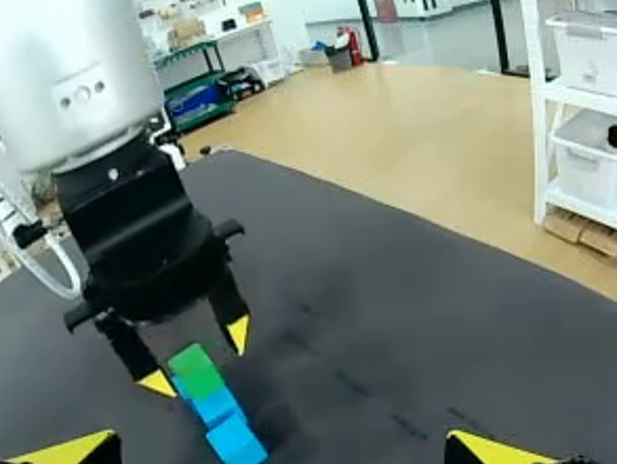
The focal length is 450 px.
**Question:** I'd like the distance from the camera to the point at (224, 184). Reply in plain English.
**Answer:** Somewhere near 0.76 meters.

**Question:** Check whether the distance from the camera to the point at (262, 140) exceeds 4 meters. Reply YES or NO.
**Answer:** NO

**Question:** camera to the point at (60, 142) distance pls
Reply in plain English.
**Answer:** The point at (60, 142) sits about 0.18 meters away.

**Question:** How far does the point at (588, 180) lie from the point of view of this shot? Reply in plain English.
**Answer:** Around 1.34 meters.

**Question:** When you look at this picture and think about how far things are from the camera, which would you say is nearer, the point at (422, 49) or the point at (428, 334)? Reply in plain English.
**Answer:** The point at (428, 334) is in front.

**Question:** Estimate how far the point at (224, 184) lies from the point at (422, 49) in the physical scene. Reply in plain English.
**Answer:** 3.80 meters or so.

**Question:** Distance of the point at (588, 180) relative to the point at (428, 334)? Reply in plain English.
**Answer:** 1.34 meters

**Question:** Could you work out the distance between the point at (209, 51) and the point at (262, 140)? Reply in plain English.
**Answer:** Looks like 1.64 meters.

